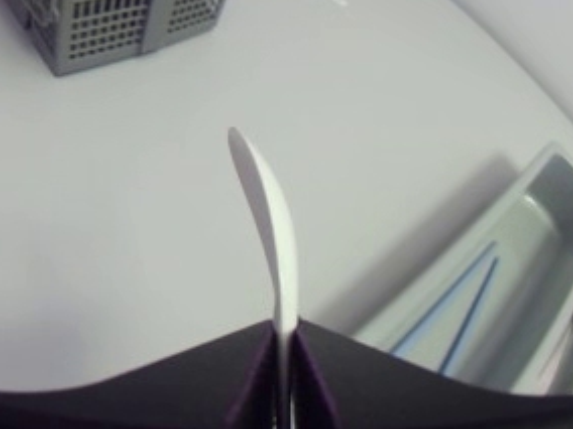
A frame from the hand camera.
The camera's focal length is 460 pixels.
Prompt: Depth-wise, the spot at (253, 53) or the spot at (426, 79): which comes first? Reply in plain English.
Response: Pretty sure it's the spot at (253, 53).

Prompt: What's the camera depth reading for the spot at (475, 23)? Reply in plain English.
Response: Around 602mm.

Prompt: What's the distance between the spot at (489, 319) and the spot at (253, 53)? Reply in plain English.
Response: ~273mm

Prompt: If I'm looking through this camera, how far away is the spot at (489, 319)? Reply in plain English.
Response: Roughly 298mm from the viewpoint.

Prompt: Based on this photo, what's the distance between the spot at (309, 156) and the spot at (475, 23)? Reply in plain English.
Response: approx 462mm

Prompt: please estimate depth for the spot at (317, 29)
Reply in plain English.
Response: 412mm or so.

